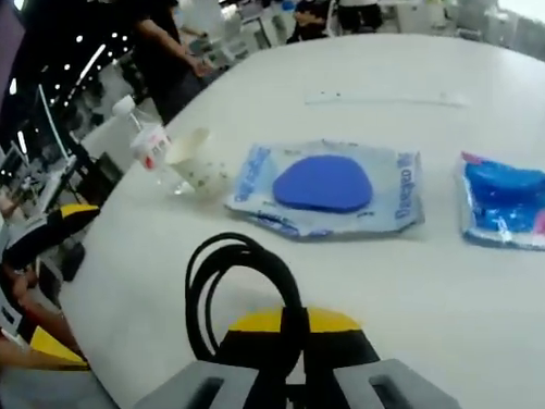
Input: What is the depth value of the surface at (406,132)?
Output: 263 millimeters.
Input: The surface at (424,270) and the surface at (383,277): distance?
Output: 37 millimeters.
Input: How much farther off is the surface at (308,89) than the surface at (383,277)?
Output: 266 millimeters.
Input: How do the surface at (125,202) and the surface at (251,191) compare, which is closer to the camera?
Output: The surface at (251,191).
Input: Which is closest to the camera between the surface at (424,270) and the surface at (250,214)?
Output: The surface at (424,270).
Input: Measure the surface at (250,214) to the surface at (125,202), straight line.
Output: 341 millimeters.
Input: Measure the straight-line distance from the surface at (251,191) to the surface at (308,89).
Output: 293 millimeters.
